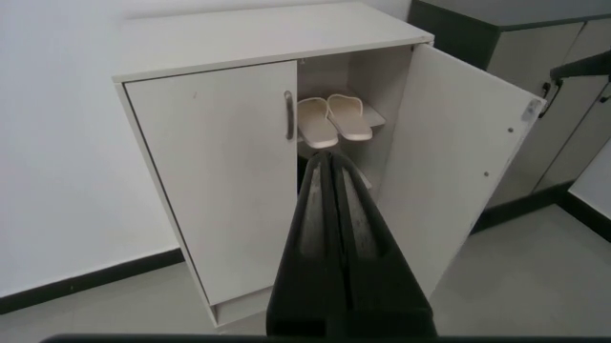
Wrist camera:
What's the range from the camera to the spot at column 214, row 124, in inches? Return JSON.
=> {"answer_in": 20.2}
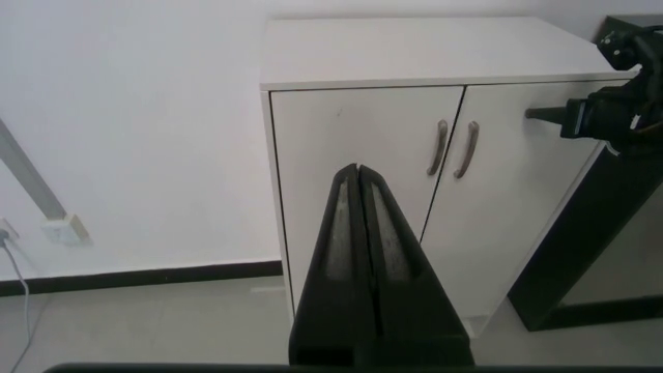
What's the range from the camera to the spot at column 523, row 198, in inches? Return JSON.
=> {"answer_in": 24.4}
